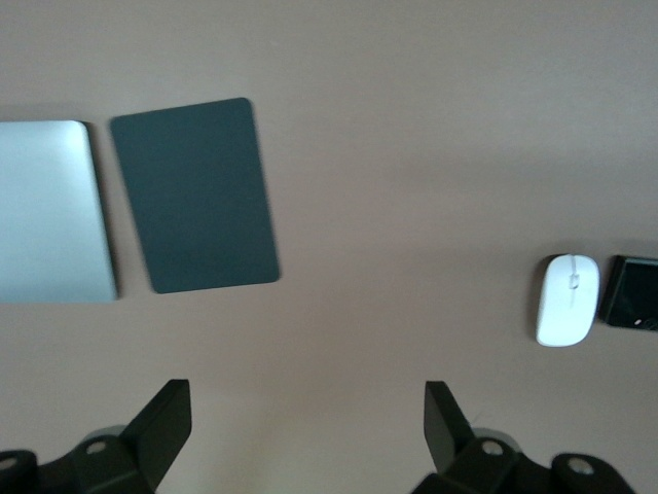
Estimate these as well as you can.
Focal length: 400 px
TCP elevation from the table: 30.5 centimeters
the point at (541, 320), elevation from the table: 1.8 centimeters
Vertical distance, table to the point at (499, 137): 0.0 centimeters
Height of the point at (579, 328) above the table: 1.9 centimeters
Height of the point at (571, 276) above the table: 1.9 centimeters
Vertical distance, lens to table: 44.6 centimeters
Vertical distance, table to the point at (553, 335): 1.7 centimeters
